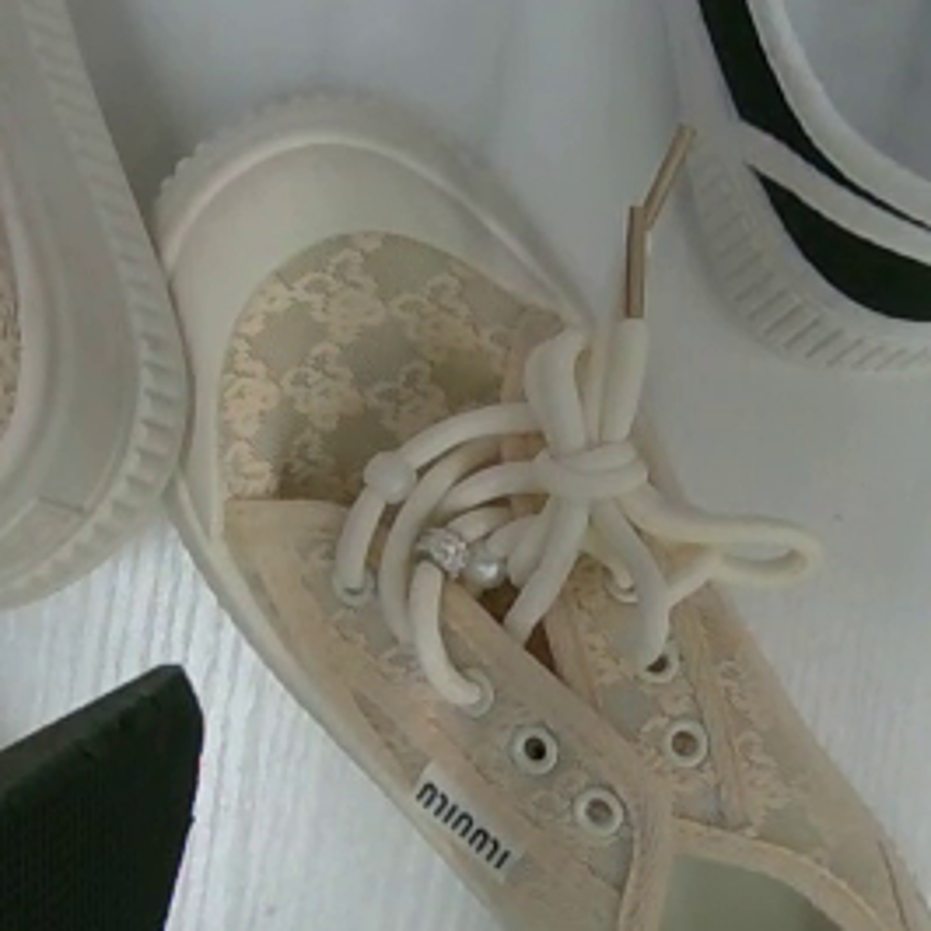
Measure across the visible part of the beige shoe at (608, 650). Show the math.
Actual size: about 9.1 cm
Edges: (396, 802), (784, 526)
Size in pixels = sqrt((784 - 396)^2 + (802 - 526)^2) = 476 px
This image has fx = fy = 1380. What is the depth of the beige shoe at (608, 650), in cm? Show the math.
Distance from the camera = focal length * actual size / size in pixels = 1380 * 9.1 / 476 = 26.4 cm
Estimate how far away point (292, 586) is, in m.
0.261
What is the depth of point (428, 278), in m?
0.261
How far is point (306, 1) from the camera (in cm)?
29.9
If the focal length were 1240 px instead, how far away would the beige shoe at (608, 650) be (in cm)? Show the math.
Distance from the camera = focal length * actual size / size in pixels = 1240 * 9.1 / 476 = 23.7 cm
